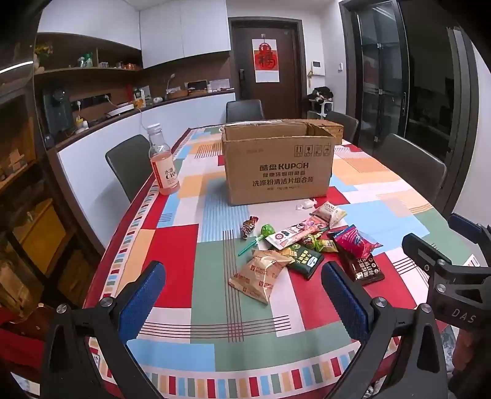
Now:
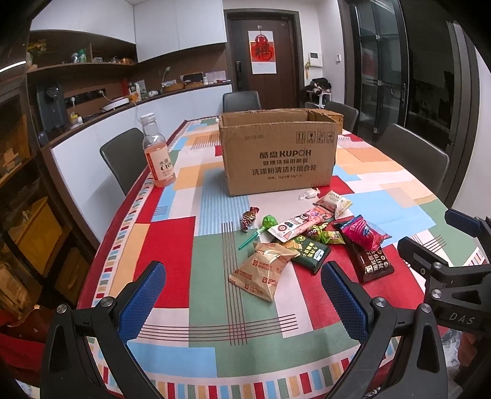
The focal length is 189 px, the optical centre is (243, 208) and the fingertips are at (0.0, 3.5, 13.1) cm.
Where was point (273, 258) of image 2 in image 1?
[269, 264]
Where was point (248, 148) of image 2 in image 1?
[249, 161]
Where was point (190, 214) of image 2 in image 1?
[193, 222]
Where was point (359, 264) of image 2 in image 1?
[350, 271]
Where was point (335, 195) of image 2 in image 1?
[331, 206]
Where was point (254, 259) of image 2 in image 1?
[252, 265]
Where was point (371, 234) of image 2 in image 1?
[362, 243]
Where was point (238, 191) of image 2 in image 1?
[239, 201]
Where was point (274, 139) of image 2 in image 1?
[273, 153]
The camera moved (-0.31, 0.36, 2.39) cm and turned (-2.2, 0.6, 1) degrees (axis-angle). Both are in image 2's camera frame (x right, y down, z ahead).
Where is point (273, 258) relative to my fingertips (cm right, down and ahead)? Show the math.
Same point in image 1: (269, 264)
Lens distortion: small
Corrected for the turn = (269, 264) rotated by (2.2, -0.6, -1) degrees = (268, 256)
Shift in x = 268 - 273 = -5 px, too small to triangulate
Depth ≈ 22.3 cm
Right of the camera ≈ 3.7 cm
Down from the camera ≈ 6.1 cm
From the fingertips = (right, down, depth) - fingertips = (3.7, 6.1, 22.3) - (0.0, 3.5, 13.1) = (3.7, 2.6, 9.2) cm
If I closed now, would that point be between the fingertips? no
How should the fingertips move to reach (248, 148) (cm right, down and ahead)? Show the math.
Same point in image 1: (249, 161)
Lens distortion: small
Corrected for the turn = (249, 161) rotated by (2.2, -0.6, -1) degrees = (246, 153)
Shift in y = 153 - 148 = 5 px, too small to triangulate
Depth ≈ 33.0 cm
Right of the camera ≈ 1.0 cm
Down from the camera ≈ -10.9 cm
From the fingertips = (right, down, depth) - fingertips = (1.0, -10.9, 33.0) - (0.0, 3.5, 13.1) = (1.0, -14.4, 19.9) cm
If I closed now, would that point be between the fingertips? no
